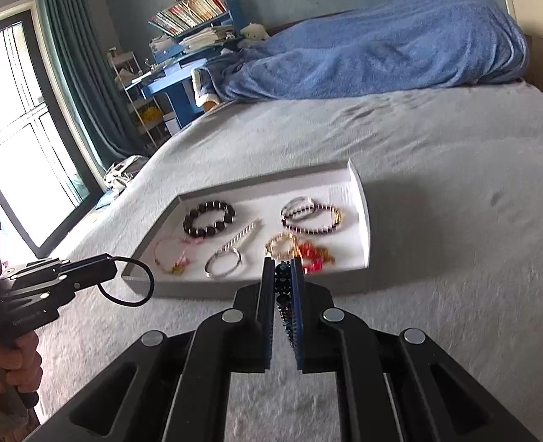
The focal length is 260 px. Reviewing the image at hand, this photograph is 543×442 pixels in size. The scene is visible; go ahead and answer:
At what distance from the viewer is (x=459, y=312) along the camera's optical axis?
6.37 inches

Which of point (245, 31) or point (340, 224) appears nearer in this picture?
point (340, 224)

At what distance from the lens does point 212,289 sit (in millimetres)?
247

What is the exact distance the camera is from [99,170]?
175.4cm

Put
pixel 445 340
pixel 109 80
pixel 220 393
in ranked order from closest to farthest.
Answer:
pixel 220 393, pixel 445 340, pixel 109 80

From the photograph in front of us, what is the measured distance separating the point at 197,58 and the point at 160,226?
134.0cm

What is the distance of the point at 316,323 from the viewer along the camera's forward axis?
7.8cm

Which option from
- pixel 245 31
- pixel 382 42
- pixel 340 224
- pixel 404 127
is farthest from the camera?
pixel 245 31

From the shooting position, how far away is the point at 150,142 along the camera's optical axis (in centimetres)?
206.5

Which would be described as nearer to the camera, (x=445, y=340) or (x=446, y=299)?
(x=445, y=340)

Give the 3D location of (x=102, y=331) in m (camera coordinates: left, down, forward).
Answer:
(0.223, 0.149, 0.264)

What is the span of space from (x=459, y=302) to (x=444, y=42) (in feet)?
2.806

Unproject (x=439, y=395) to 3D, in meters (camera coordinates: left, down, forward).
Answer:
(-0.040, 0.044, 0.042)

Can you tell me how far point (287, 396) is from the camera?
0.535 ft

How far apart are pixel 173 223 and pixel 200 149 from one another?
0.366m

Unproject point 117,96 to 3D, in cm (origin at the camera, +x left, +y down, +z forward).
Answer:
(131.2, -101.6, 169.5)

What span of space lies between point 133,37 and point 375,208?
2473mm

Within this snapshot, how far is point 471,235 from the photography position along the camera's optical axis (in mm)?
212

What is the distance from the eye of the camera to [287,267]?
0.118 m

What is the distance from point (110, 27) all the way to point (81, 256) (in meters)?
2.435

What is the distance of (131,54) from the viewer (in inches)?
66.69

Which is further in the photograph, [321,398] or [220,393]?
[321,398]

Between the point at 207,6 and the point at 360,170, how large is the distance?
1.676 metres
